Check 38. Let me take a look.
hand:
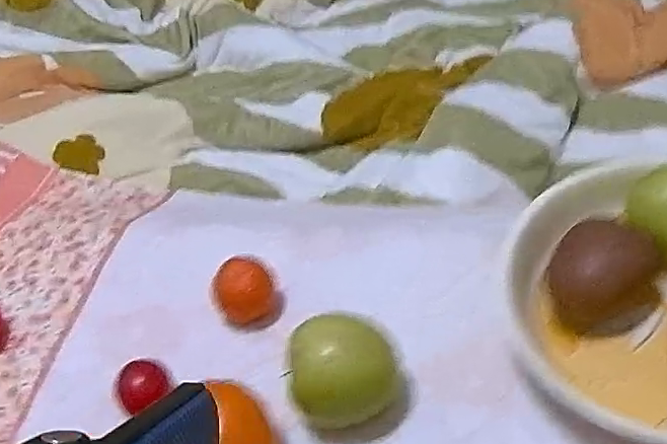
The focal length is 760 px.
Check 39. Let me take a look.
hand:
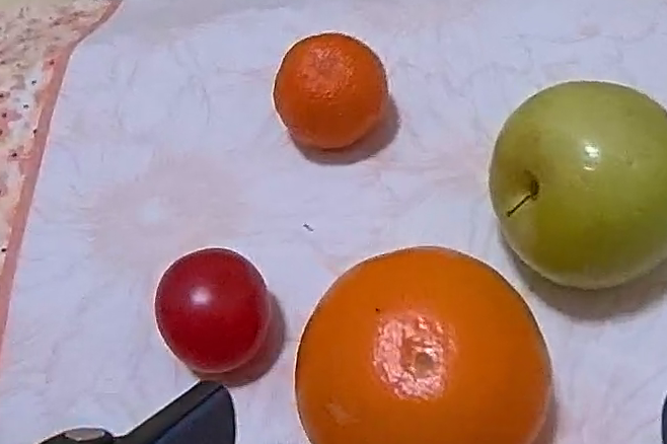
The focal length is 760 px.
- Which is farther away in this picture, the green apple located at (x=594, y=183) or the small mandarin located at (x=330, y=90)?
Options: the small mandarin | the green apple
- the small mandarin
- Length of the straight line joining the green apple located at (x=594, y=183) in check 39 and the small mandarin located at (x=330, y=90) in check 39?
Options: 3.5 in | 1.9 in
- 3.5 in
